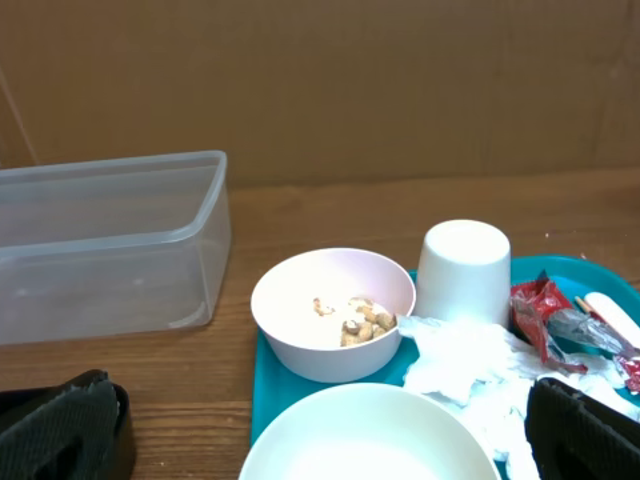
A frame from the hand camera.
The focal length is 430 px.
pixel (616, 386) camera depth - 27.2 cm
estimated 3D distance, pixel (616, 386) to pixel (84, 386) - 30.8 cm
range to pixel (190, 184) - 46.6 cm
pixel (512, 102) camera distance - 54.7 cm
pixel (512, 102) ↔ pixel (376, 48) distance - 18.8 cm
camera depth of pixel (27, 279) - 33.0 cm
larger camera distance pixel (84, 386) or pixel (214, 140) - Pixel (214, 140)
pixel (27, 279) to pixel (190, 184) dist - 18.4 cm
